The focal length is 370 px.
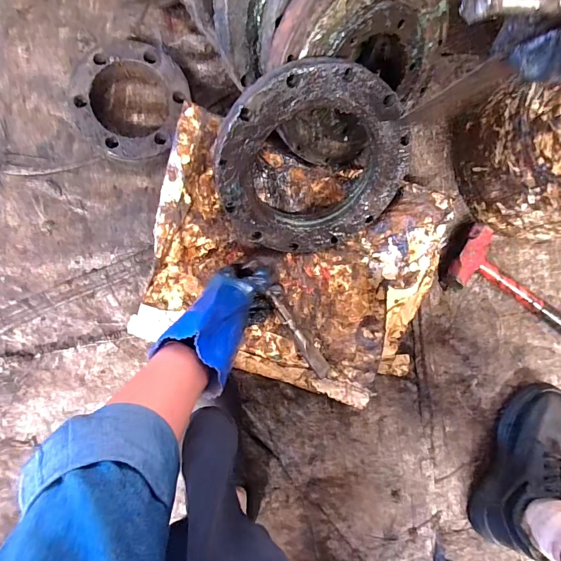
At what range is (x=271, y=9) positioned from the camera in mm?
413

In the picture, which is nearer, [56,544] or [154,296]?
[56,544]

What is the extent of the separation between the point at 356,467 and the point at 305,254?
348 mm

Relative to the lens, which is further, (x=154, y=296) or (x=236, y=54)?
(x=154, y=296)

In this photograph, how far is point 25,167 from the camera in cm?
50.6

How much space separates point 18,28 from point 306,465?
2.455ft

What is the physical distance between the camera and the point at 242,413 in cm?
56.9

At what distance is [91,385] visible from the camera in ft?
1.768

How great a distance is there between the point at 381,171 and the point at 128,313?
41.3cm

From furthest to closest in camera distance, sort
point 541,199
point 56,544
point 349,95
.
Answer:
point 541,199
point 349,95
point 56,544

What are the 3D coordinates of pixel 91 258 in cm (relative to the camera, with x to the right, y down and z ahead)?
(-27.2, -3.2, 53.1)

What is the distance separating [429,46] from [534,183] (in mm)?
226

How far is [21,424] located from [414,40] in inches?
29.22

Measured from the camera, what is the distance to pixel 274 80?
0.393 meters

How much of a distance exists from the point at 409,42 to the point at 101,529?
563 mm

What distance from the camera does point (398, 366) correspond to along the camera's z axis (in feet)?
1.927

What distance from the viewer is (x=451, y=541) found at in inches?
23.82

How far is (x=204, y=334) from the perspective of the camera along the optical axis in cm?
37.3

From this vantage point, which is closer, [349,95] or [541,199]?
[349,95]

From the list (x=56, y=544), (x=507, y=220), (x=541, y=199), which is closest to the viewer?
(x=56, y=544)

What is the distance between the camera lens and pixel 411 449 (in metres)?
0.602

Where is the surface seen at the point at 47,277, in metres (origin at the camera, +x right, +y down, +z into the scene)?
(-0.330, -0.005, 0.522)

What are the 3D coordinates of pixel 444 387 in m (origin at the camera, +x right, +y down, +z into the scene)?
(0.272, 0.178, 0.612)
